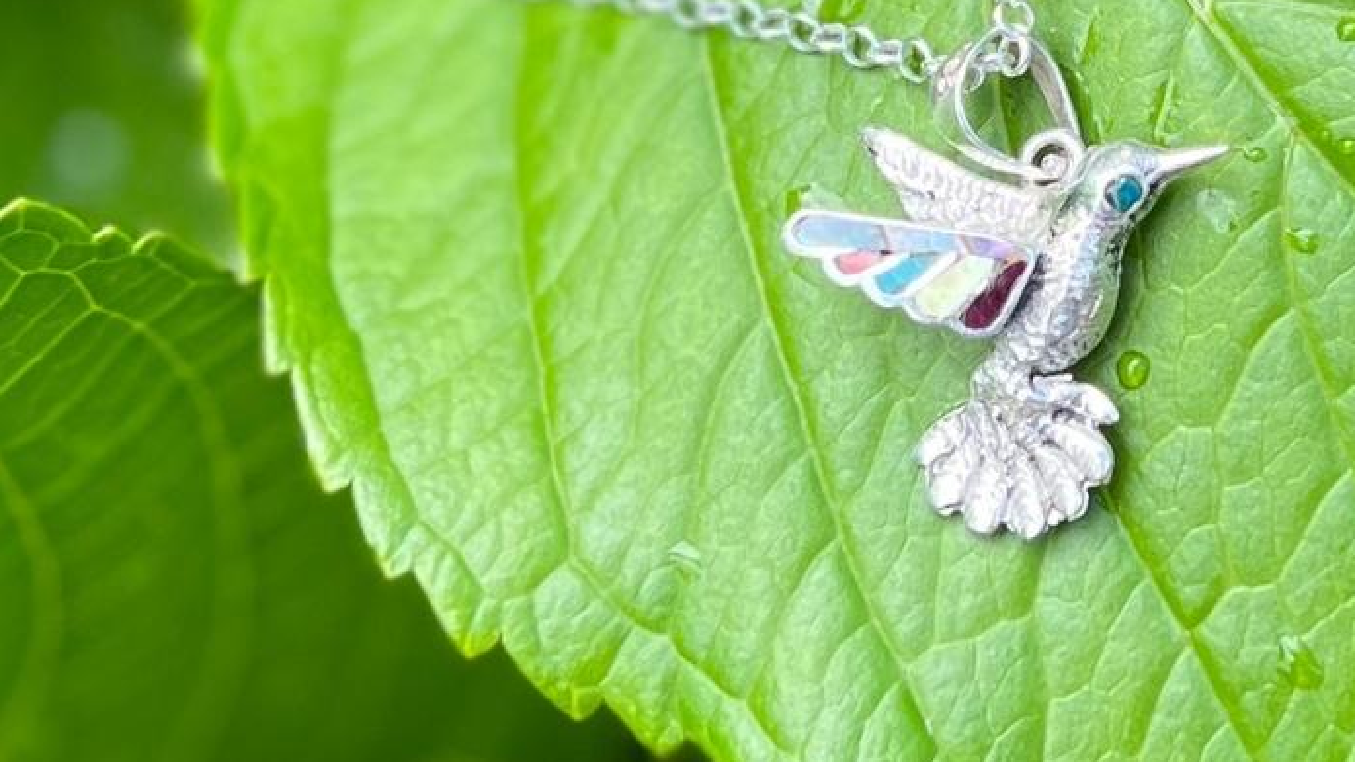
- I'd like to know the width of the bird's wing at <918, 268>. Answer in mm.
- 4 mm
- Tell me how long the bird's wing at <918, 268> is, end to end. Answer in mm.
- 11 mm
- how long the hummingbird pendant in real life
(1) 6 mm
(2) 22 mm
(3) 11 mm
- 2
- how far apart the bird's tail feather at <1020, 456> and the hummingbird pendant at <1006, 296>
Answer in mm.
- 8 mm
